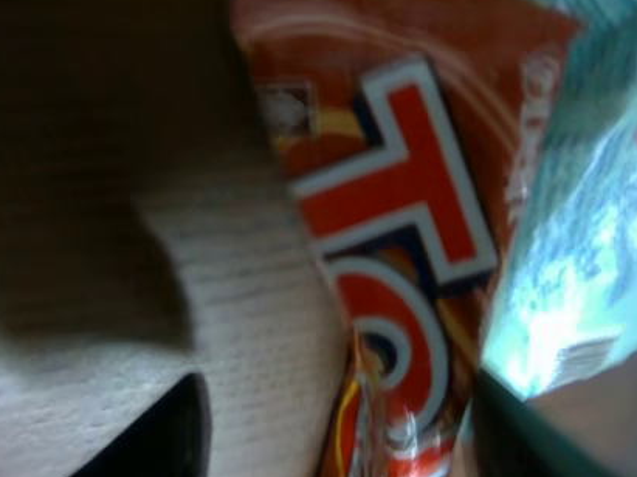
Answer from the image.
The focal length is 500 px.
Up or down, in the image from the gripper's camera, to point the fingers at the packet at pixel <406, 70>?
Up, toward the packet at pixel <406, 70>.
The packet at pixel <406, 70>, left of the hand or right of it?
The packet at pixel <406, 70>? right.
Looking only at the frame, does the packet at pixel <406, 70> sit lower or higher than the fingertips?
In the frame, the packet at pixel <406, 70> appears higher than the fingertips.
